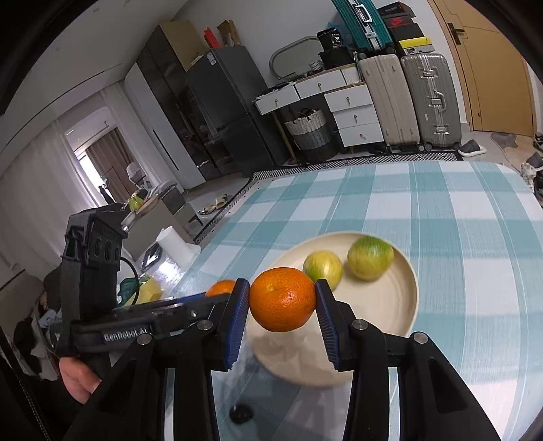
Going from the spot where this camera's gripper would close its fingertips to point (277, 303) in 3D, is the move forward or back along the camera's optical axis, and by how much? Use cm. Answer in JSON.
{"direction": "back", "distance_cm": 2.7}

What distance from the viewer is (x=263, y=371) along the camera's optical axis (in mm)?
199

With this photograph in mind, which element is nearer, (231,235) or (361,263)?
(361,263)

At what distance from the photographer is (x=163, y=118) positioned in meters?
2.272

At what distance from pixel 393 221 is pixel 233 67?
207.9 centimetres

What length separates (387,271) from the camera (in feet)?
0.728

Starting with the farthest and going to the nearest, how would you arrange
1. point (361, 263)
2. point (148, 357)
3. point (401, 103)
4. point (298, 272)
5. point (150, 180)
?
point (150, 180) > point (401, 103) > point (361, 263) > point (298, 272) > point (148, 357)

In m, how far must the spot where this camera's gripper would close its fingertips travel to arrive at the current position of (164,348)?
0.082

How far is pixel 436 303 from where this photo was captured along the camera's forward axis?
6.62 inches

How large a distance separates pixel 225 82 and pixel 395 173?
1.894 metres

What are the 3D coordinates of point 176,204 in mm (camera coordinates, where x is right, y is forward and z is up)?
(-916, 1645, 271)

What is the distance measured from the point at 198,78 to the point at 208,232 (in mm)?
1614

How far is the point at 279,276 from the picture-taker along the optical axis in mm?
111

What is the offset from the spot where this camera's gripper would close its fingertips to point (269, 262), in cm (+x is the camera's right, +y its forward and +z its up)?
(-2.0, 21.3, -0.7)

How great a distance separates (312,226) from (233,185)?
2.169m

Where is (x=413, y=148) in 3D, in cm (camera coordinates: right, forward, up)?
(100.2, 124.8, 66.2)

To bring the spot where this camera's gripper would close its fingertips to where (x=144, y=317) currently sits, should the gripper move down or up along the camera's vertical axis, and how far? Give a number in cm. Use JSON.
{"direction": "down", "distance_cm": 1.8}

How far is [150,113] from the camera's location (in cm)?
227.4

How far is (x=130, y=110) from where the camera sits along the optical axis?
226.9 cm

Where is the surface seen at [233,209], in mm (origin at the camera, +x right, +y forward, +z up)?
(-421, 1794, 225)

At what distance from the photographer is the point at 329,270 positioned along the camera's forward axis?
215 millimetres

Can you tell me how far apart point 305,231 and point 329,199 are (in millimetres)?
94

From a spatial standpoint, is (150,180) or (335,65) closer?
(335,65)

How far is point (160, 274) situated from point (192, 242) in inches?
25.52

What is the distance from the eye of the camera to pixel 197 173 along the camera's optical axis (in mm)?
2855

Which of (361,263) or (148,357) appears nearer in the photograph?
(148,357)

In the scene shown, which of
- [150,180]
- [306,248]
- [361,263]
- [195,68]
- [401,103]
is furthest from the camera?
[150,180]
